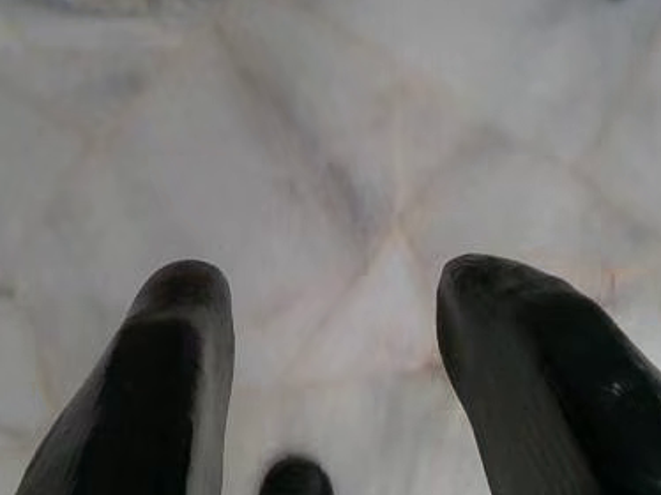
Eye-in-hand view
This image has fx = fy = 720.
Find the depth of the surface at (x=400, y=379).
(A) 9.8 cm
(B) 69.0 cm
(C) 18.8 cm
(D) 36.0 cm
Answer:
B
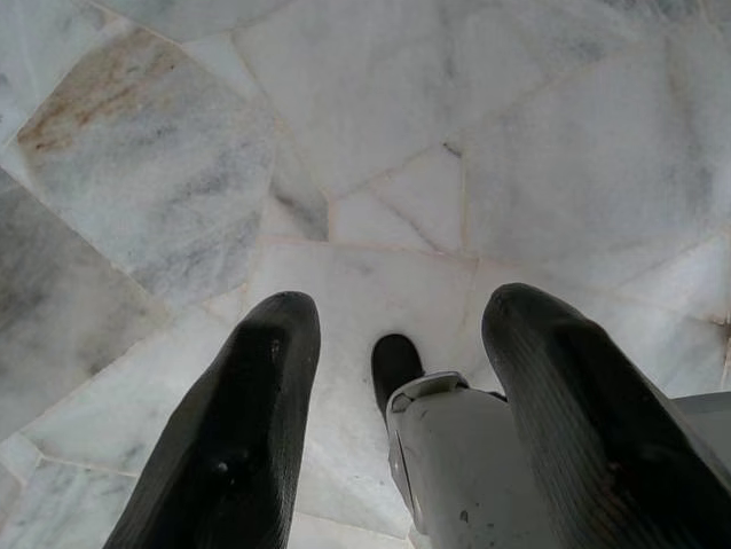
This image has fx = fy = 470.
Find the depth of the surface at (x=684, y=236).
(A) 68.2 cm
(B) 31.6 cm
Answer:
A
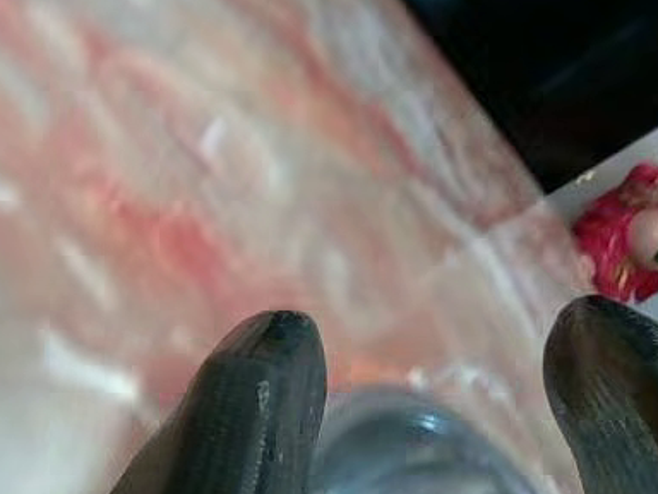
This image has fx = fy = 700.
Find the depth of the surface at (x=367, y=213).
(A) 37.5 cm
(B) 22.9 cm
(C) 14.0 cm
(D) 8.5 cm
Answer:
A
